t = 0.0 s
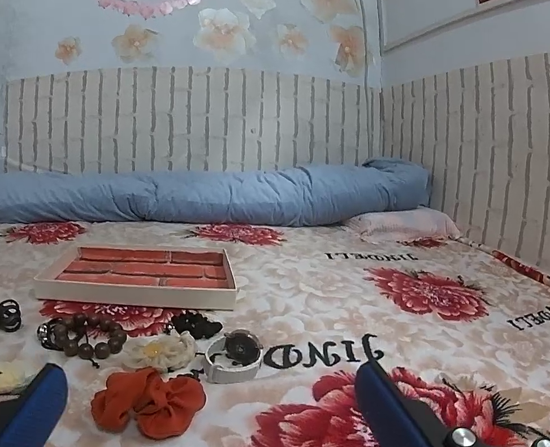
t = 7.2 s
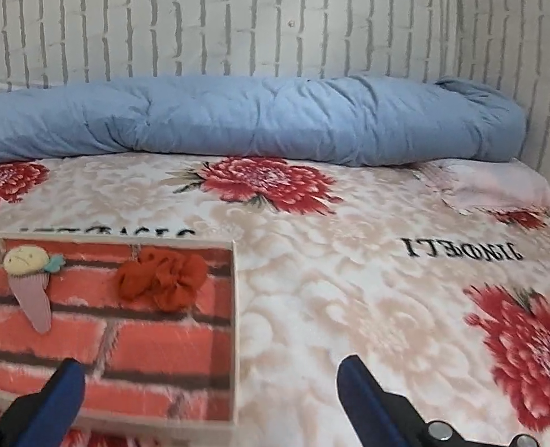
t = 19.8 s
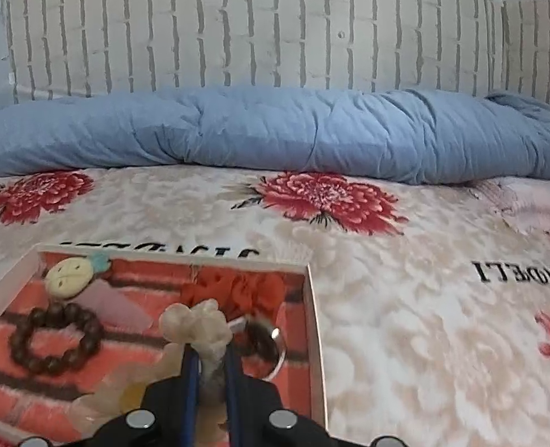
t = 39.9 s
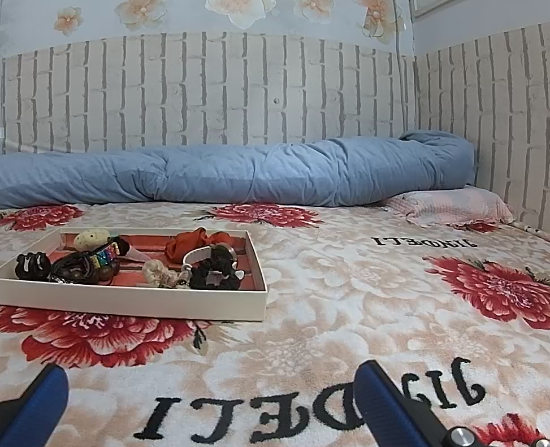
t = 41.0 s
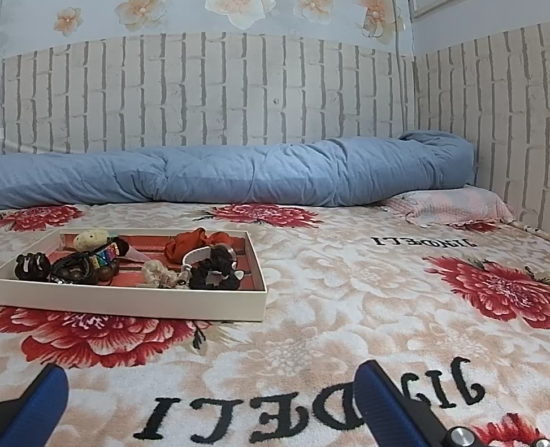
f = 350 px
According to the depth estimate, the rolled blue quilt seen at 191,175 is 934mm from the camera.
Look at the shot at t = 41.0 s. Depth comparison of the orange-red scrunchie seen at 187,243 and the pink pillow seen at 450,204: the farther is the pink pillow.
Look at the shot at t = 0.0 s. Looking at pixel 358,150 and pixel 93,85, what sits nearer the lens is pixel 93,85.
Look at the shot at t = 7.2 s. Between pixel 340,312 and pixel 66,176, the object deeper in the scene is pixel 66,176.
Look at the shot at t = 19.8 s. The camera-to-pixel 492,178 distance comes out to 699mm.
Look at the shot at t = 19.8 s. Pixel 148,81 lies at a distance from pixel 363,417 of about 1126mm.
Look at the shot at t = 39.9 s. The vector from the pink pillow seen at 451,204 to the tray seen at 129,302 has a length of 906mm.
